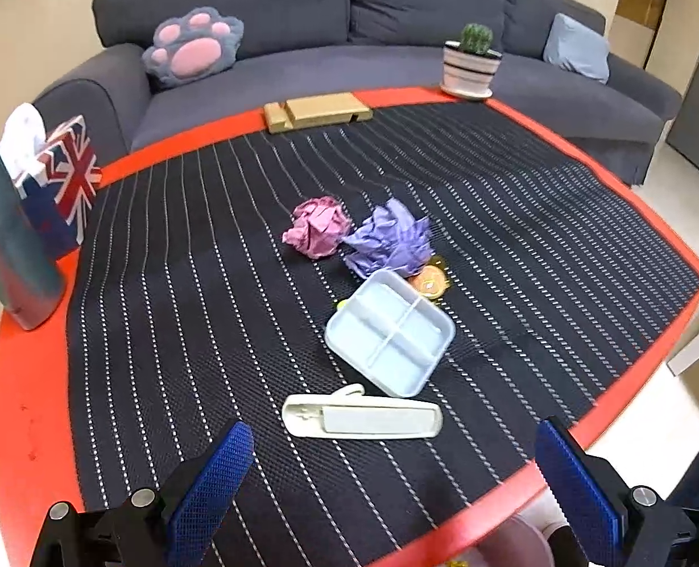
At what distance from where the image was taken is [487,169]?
33.0 cm

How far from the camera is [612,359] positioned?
184 mm

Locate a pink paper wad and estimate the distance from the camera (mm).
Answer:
[314,224], 218 mm

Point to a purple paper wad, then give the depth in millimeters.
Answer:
(389, 239), 211 millimeters

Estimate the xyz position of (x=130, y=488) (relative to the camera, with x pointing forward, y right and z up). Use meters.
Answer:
(0.139, -0.124, -0.104)

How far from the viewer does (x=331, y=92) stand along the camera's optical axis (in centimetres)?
61.9

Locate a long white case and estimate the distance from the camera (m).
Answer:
(362, 418), 0.153 m

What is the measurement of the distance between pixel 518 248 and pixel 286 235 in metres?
0.176

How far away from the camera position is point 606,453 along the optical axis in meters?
0.540

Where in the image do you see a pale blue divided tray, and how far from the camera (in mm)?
(389, 334), 183 mm

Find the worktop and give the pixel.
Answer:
(25, 396)

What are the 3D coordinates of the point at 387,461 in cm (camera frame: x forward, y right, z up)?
(15.2, 1.7, -8.5)

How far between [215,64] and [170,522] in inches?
39.57

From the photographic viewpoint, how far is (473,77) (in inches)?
18.12

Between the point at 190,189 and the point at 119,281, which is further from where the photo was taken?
the point at 190,189

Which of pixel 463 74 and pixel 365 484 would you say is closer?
pixel 365 484

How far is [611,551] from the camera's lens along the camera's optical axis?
0.141ft

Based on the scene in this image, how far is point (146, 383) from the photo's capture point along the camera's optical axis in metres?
0.181

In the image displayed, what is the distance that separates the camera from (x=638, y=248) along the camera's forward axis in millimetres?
267

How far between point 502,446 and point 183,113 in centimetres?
73.2

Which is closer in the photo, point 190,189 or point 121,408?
point 121,408

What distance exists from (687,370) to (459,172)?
0.996 meters
